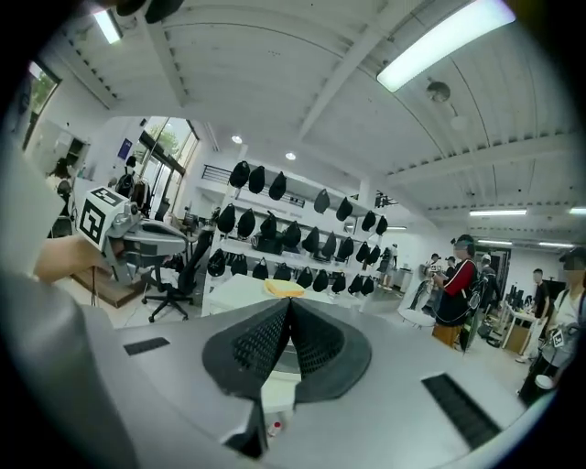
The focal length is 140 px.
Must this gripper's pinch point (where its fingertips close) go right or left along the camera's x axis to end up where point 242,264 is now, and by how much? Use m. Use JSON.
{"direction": "left", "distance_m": 0.453}

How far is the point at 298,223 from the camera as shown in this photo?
1406mm

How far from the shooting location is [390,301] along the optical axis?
3069 millimetres

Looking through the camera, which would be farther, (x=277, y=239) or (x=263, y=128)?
(x=263, y=128)

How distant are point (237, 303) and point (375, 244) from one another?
191.4cm

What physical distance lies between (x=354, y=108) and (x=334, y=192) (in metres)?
1.129

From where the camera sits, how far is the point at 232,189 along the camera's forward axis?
3.946 ft

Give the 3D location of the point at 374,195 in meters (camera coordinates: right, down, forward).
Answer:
(1.538, -0.684, 2.352)

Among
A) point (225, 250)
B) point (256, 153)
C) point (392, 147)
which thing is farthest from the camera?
point (256, 153)

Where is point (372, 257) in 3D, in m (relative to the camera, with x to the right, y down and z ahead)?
(1.040, 0.344, 1.671)

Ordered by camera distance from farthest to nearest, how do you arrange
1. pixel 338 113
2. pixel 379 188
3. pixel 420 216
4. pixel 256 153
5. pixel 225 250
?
1. pixel 256 153
2. pixel 420 216
3. pixel 379 188
4. pixel 338 113
5. pixel 225 250

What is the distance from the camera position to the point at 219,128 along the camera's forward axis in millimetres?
4875

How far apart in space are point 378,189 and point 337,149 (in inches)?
47.05

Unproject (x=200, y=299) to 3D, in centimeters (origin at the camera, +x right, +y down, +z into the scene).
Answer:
(-141.3, 103.0, 176.9)

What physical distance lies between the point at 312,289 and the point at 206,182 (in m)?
7.770

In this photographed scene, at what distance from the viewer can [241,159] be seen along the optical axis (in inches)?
47.09

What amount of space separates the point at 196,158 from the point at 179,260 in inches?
263.49

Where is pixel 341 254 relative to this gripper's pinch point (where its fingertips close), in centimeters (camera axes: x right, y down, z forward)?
(57.1, 21.2, 147.2)

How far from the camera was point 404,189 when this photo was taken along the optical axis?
263.1 cm

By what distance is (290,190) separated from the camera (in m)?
1.876

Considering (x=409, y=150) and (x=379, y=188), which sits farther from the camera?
(x=379, y=188)

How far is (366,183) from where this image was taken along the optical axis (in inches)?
92.33

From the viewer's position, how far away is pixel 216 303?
1.113ft

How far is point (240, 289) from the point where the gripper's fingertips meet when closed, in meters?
0.410

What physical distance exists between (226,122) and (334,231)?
7.238ft

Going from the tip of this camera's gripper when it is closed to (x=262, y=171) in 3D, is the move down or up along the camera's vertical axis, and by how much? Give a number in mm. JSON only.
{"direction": "up", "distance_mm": 620}
